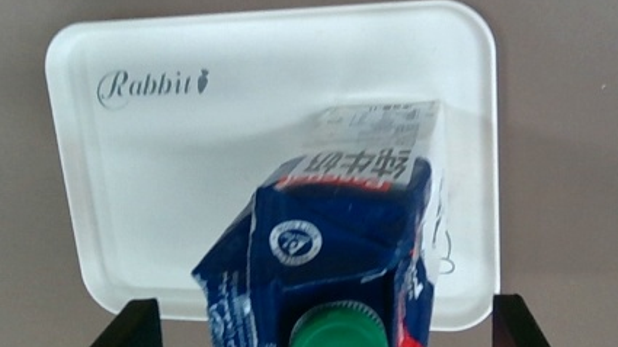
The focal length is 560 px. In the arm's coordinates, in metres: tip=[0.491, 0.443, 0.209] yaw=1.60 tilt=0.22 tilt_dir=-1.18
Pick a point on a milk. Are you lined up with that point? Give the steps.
Milk: pixel (333, 302)
Going straight down, the gripper lands at: (338, 281)
Error right in the picture ≈ -0.001 m
Error up in the picture ≈ -0.007 m
Picture right, in the arm's axes = (cos(yaw), sin(yaw)) = (cos(1.60), sin(1.60)) = (-0.029, 1.000)
Picture up, in the arm's axes = (-sin(yaw), cos(yaw)) = (-1.000, -0.029)
Move = error right × picture right + error up × picture up = -0.001 × (-0.029, 1.000) + (-0.007) × (-1.000, -0.029) = (0.007, -0.001) m
Target = tip + move = (0.491, 0.443) + (0.007, -0.001) = (0.498, 0.442) m
Length of the move = √(0.007² + (-0.001)²) = 0.007 m
Lined up (within 0.02 m)? 0.007 < 0.02, so yes
